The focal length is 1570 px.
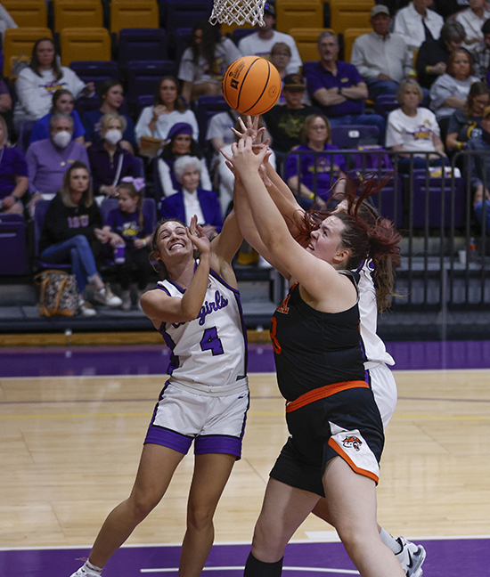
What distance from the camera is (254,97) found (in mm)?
6317

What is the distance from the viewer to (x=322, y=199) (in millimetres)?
15479

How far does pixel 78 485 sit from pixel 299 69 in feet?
35.7

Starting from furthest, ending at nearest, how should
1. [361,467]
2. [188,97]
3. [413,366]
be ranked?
[188,97] → [413,366] → [361,467]

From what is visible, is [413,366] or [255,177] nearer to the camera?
[255,177]

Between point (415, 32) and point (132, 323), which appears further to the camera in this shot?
point (415, 32)

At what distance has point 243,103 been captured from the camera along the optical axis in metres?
6.36

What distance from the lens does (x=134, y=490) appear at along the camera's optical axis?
6.09 metres

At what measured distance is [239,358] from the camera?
6346mm

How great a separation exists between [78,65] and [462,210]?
16.6 feet

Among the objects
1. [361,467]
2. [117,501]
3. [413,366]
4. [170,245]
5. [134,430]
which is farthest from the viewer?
[413,366]

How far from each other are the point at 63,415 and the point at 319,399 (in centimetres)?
591

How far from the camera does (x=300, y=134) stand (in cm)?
1672

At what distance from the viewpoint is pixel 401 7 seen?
21.7 meters

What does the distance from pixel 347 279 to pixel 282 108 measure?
38.6 feet

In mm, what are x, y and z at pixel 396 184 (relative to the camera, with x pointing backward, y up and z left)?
(-15422, 1019, -1492)

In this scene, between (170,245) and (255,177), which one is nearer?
(255,177)

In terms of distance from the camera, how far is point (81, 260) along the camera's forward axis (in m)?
14.8

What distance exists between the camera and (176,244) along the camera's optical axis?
253 inches

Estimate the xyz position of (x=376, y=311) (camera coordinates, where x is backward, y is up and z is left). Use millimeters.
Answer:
(-6494, -94, -543)

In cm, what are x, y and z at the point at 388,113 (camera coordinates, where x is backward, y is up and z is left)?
(-1773, 198, -162)

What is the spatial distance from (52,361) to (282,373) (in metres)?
8.50

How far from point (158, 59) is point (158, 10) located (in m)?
1.25
